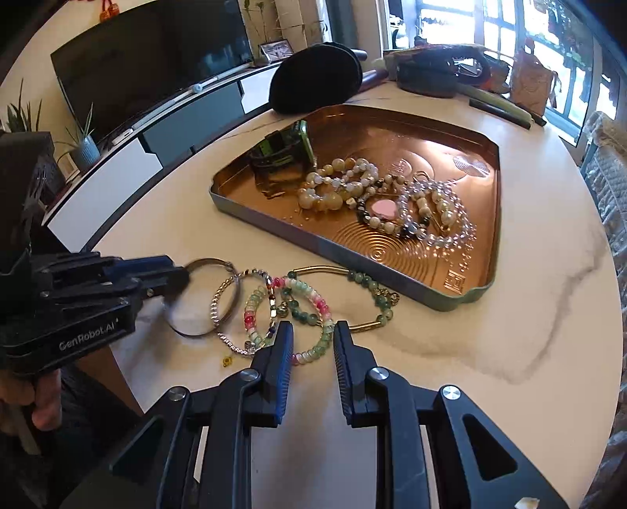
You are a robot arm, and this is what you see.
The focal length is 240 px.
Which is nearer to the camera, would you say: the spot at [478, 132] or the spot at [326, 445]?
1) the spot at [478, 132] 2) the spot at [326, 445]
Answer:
2) the spot at [326, 445]
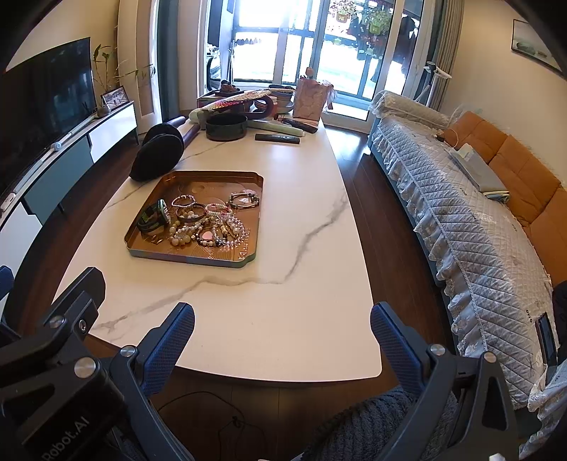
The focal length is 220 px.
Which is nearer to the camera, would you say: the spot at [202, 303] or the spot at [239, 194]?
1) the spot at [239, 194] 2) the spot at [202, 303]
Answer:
2) the spot at [202, 303]
